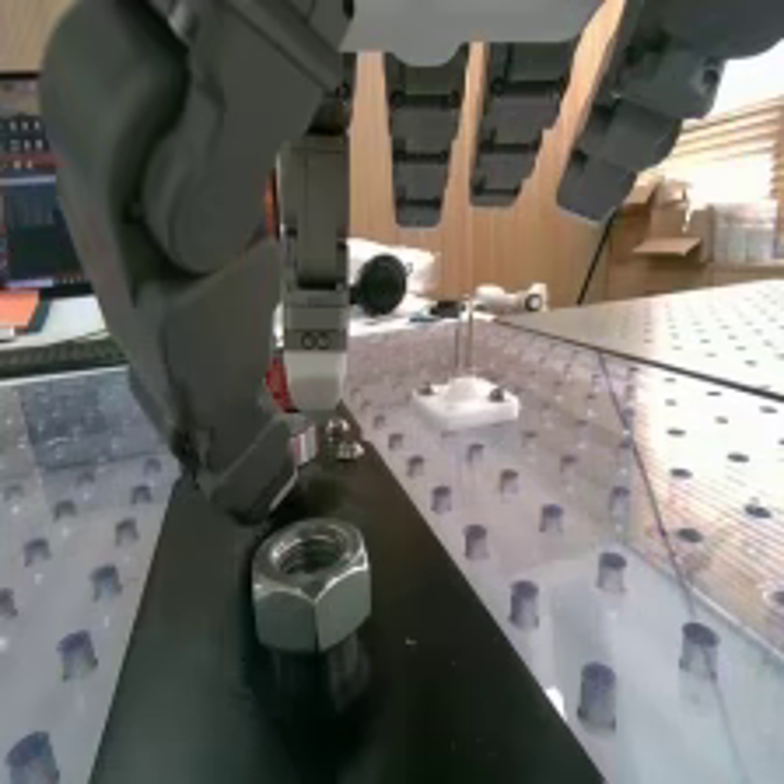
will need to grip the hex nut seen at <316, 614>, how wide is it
1.8 cm
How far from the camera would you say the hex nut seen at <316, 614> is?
7.2 cm
